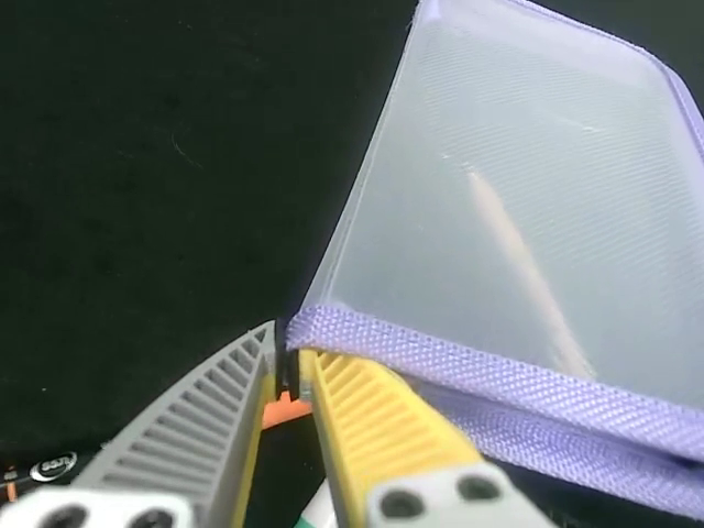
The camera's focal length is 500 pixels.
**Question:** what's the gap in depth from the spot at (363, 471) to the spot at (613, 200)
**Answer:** 0.159 meters

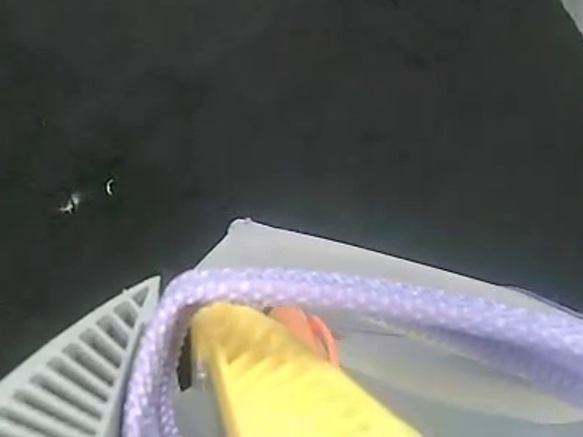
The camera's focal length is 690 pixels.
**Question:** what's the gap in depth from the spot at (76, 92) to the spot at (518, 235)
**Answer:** 0.063 meters

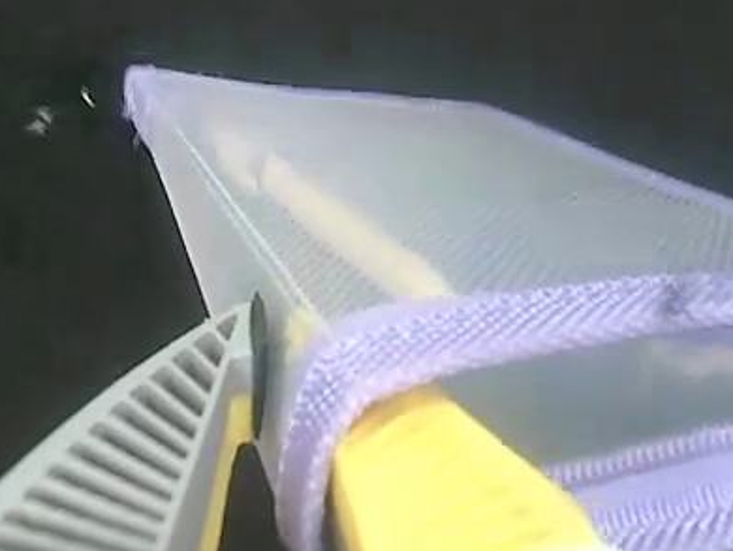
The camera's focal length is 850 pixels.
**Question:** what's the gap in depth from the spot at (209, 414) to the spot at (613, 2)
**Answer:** 0.226 meters

